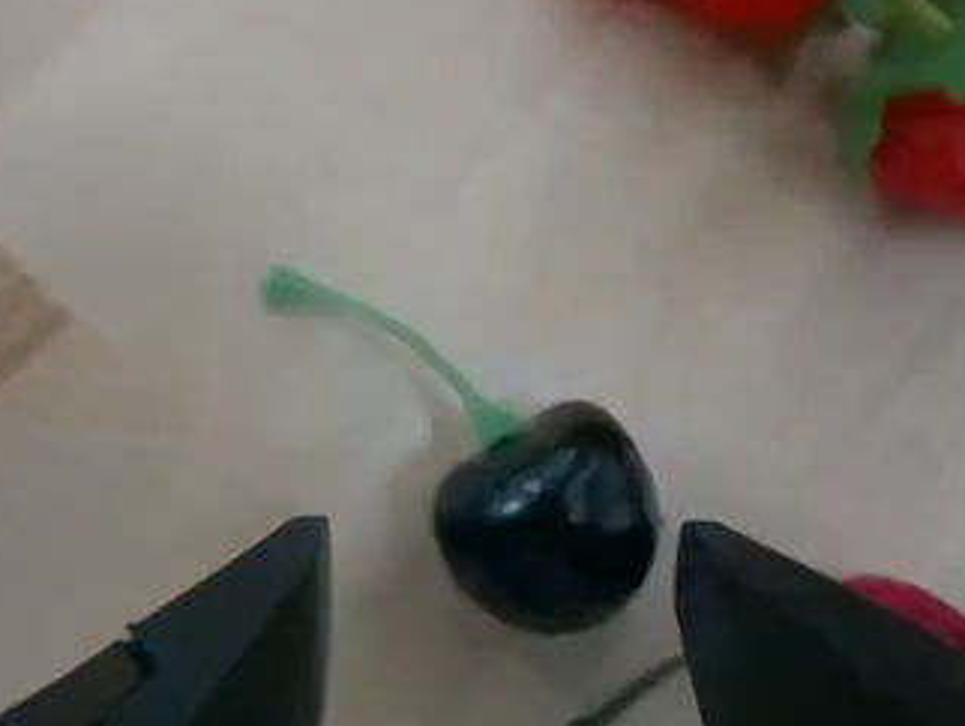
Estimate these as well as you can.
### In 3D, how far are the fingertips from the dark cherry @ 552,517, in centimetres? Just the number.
1

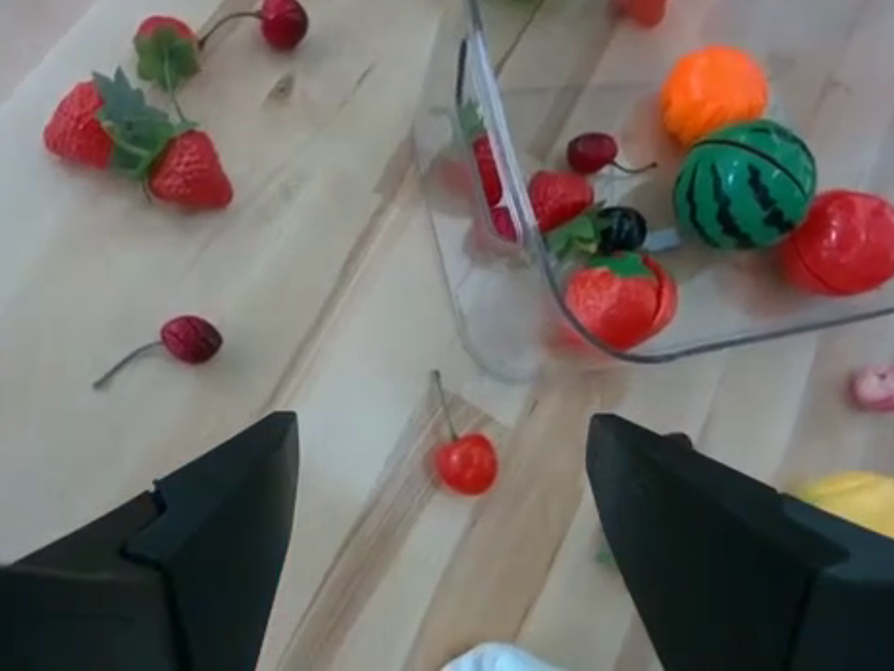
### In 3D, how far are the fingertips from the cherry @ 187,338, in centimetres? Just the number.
16

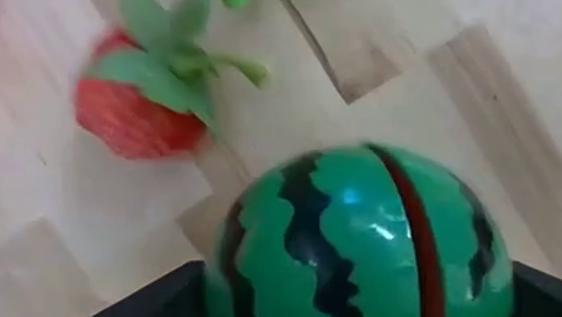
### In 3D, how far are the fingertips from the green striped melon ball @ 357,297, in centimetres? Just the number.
3

